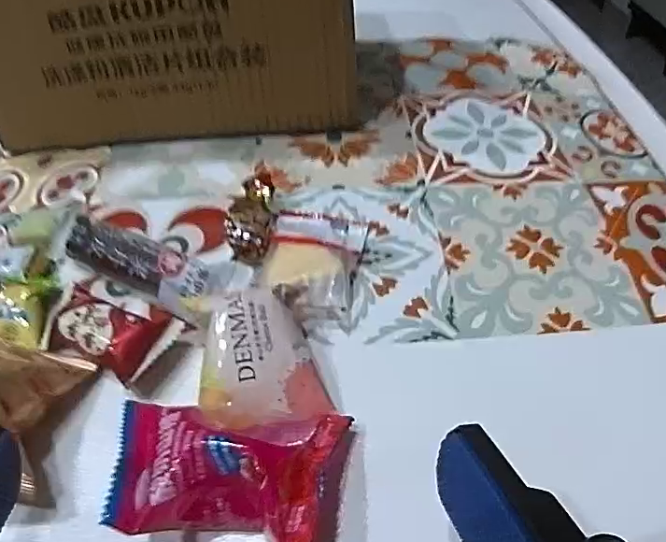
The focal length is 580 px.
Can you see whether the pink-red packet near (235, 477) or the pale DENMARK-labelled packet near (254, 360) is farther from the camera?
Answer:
pale DENMARK-labelled packet
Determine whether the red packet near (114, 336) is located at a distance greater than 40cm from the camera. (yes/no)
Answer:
no
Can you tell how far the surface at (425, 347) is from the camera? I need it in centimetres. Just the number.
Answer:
22.7
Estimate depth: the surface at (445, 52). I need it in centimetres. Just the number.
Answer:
41.1
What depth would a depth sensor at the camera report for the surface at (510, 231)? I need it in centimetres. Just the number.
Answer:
27.2
